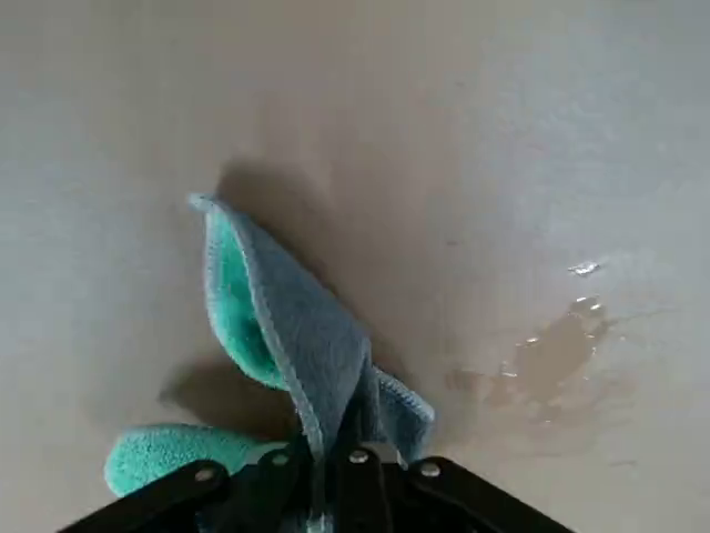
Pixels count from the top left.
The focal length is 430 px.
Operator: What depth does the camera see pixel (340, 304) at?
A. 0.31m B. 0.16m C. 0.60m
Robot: B
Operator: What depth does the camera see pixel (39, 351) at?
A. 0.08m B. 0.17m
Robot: B
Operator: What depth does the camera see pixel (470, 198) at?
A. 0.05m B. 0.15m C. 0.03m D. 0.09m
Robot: B
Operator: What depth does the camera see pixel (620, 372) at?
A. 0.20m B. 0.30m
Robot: A
